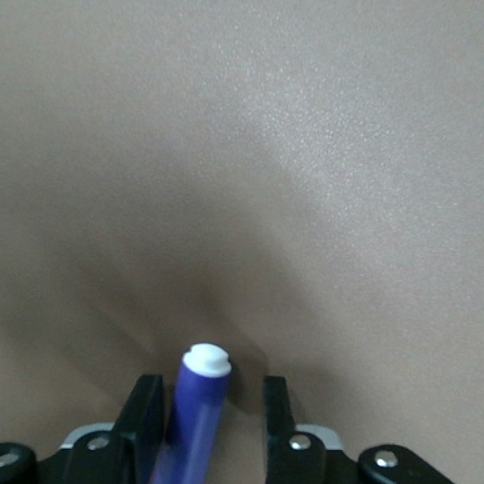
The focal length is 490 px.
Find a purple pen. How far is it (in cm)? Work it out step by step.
Position in the image: (193, 419)
Endpoints: (169, 428), (213, 439)
Apparent span = √((213 − 169)² + (439 − 428)²) = 45 px
Real span ≈ 1.4 cm
Depth = focal length × real span / apparent span = 490 × 1.4 / 45 = 15.2 cm
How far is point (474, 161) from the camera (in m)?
0.151
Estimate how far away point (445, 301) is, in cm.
15.4
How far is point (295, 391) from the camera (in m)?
0.157
